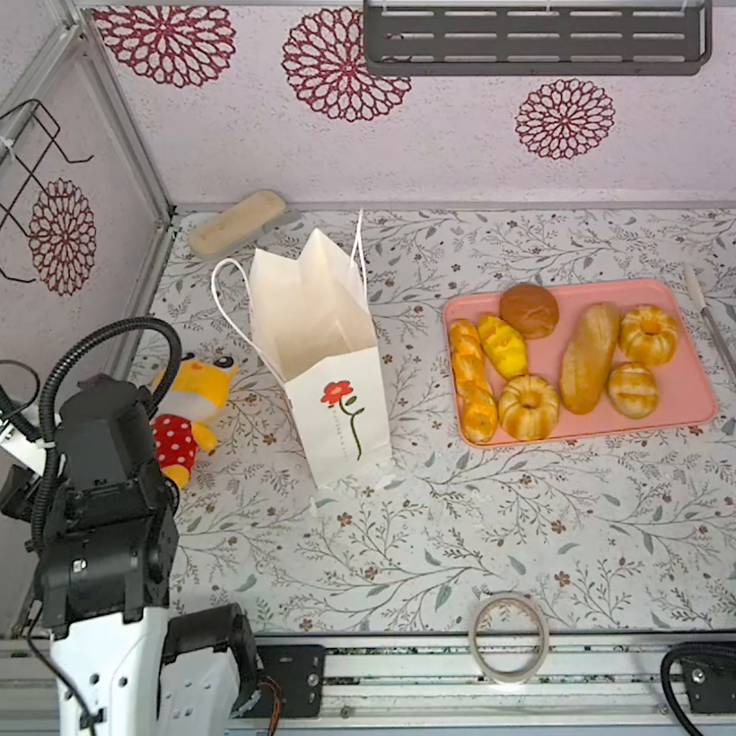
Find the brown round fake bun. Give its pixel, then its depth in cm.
(527, 306), 104.5 cm
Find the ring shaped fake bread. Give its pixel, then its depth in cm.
(648, 335), 101.6 cm
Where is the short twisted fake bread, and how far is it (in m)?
(505, 346), 1.006 m
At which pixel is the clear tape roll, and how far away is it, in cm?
(542, 621), 77.8 cm
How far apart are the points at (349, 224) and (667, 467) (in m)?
0.67
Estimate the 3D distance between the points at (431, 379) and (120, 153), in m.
0.66
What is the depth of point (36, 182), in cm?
83.5
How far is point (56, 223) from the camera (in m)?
0.96
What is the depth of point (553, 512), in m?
0.89
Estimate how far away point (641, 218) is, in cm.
123.4
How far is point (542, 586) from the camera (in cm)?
82.5
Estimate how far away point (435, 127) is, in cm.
115.6
